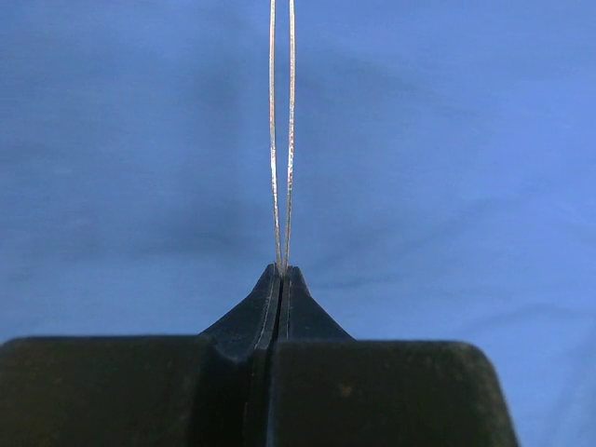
Q: Estimate how far from the lens point column 171, row 85 is. Report lengths in mm. Number only.
A: 150
Q: what depth is point column 559, row 162 at
Report lengths in mm. Number only.
A: 188
Q: Is point column 488, row 183 farther from the camera than point column 34, row 74? True or false?
A: True.
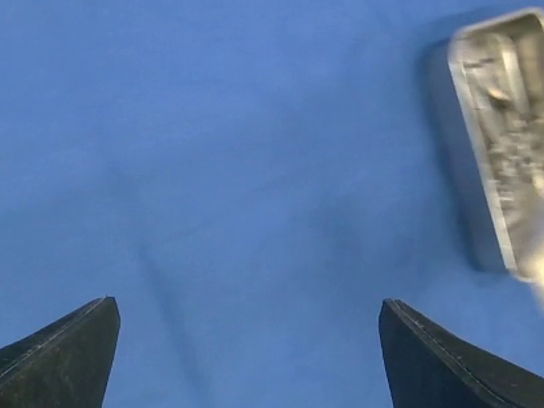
Q: Estimate how far from the lens point column 322, row 64 is. Report lengths in mm. Number only.
A: 421
Q: what depth is point column 445, row 276 at
Report lengths in mm. Number only.
A: 482
Q: Is point column 184, row 249 farther from the camera than point column 360, row 37? True or false?
A: False.
